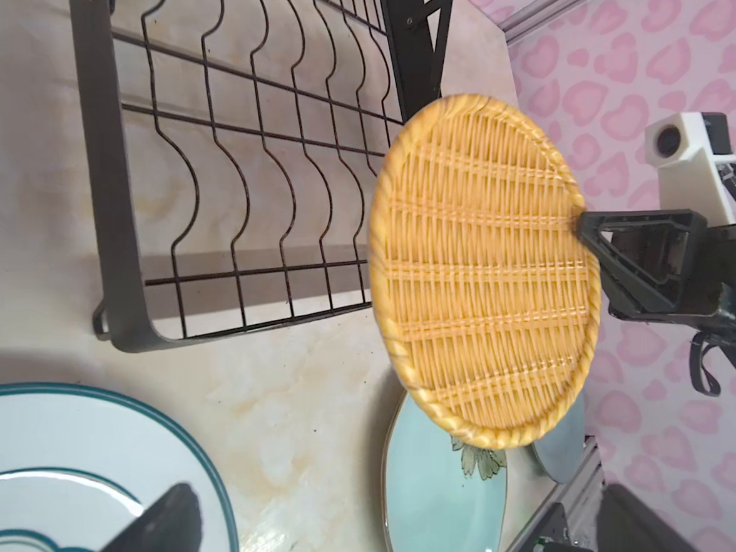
**Question:** Which side should the gripper move toward to increase its distance from the dish rack at (261, 56)?
**Answer:** right

**Question:** If the robot moves its gripper to the right, does the gripper move toward the yellow woven plate at (487, 280)? Answer yes or no.
**Answer:** Yes.

**Question:** Should the gripper move up or down in the image if it needs to get closer to the dish rack at (261, 56)?
**Answer:** up

